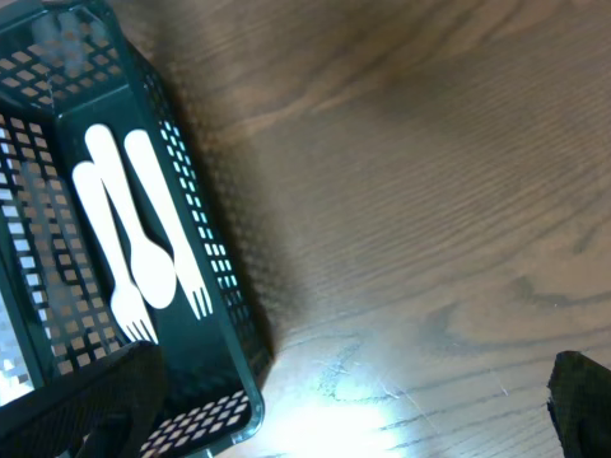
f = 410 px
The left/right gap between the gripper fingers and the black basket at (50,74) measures 8.9 inches to the left.
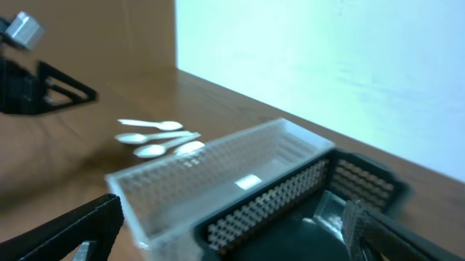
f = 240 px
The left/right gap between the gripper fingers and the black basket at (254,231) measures 1.3 inches to the right.
